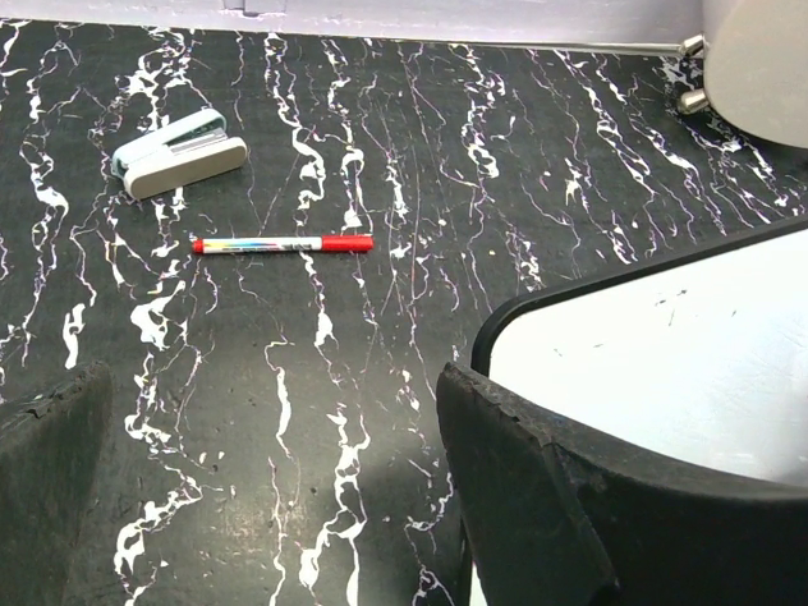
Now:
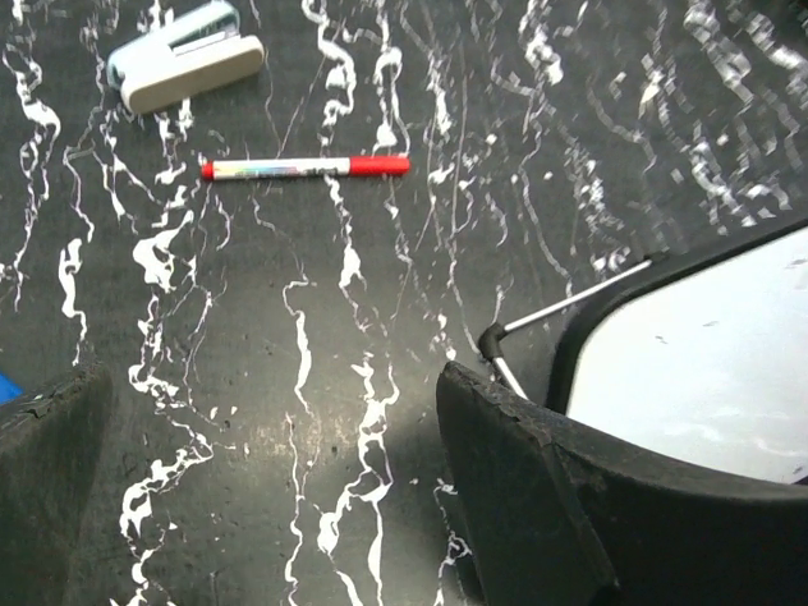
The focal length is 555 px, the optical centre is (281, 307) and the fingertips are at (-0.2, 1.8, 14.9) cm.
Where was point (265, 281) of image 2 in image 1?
[248, 341]
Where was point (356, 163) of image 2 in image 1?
[327, 240]
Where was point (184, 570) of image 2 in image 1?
out of view
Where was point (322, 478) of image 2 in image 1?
[303, 517]
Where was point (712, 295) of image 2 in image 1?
[599, 319]
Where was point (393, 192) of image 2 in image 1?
[359, 266]
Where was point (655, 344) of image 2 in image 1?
[559, 360]
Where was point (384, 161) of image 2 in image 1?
[351, 240]
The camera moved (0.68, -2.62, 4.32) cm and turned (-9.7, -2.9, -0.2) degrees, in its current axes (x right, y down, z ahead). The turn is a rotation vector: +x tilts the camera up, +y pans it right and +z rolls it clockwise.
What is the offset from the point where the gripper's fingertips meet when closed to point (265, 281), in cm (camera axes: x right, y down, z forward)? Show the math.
In image 1: (248, 341)
Lens distortion: small
Without the rotation = (248, 341) rotated by (9.7, 2.9, 0.2) degrees = (276, 247)
Shift in y = 247 - 281 = -34 px
Pixels from centre = 247 - 307 = -60 px
Depth = (focal length * move down - pixels from centre * move ahead) / shift = (555 * (-2.62) - (-60) * 4.32) / (-34) = (-1454.1 - (-259.2)) / (-34) = -1194.9 / (-34) = 35.1 cm
Right of the camera = (x - centre x) * depth / focal length = (265 - 281) * 35.1 / 555 = -1.0 cm
Down from the camera = (y - centre y) * depth / focal length = (281 - 307) * 35.1 / 555 = -1.6 cm
Offset = (right, down, depth) - fingertips = (-1.0, -1.6, 35.1) - (-0.2, 1.8, 14.9) = (-0.8, -3.4, 20.2) cm
Would closing now pinch that exact spot? no
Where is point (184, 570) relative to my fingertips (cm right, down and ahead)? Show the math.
In image 1: out of view, so can't triangulate
Depth ≈ 29.1 cm
Right of the camera ≈ -5.1 cm
Down from the camera ≈ 14.0 cm
Offset = (right, down, depth) - fingertips = (-5.1, 14.0, 29.1) - (-0.2, 1.8, 14.9) = (-4.9, 12.2, 14.2) cm
Would closing now pinch that exact spot? no
